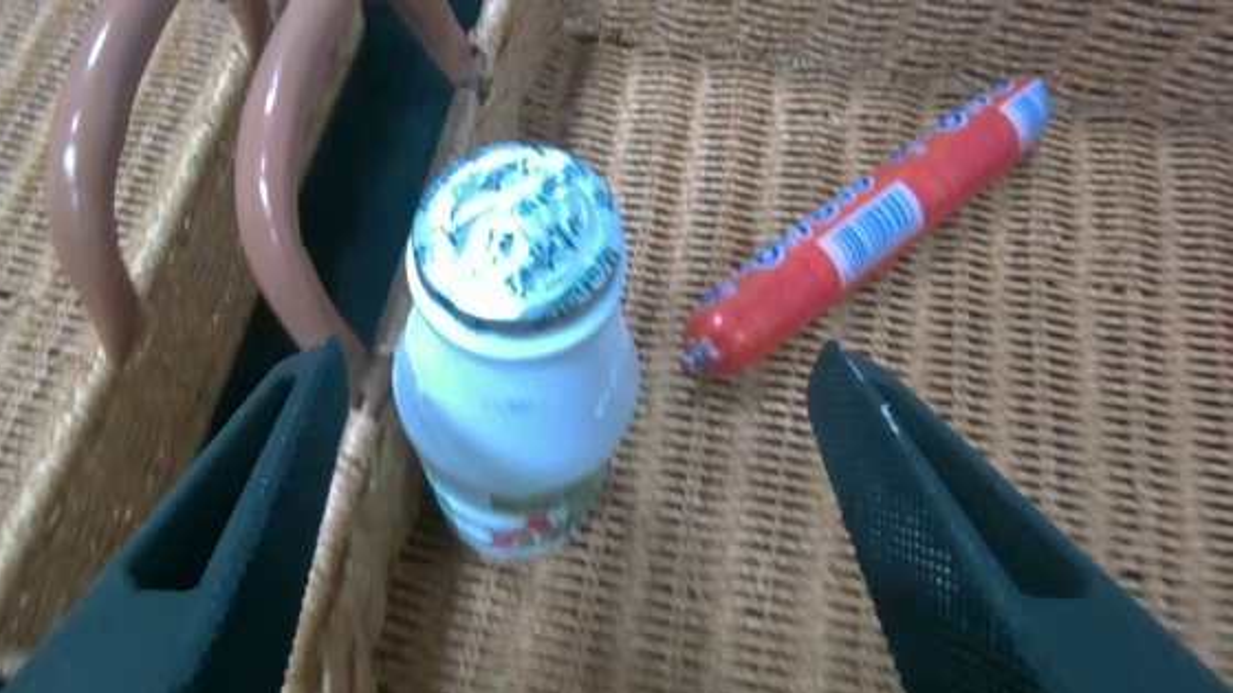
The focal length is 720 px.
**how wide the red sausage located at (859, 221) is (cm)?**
About 2.9 centimetres

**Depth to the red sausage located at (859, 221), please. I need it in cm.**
About 24.1 centimetres

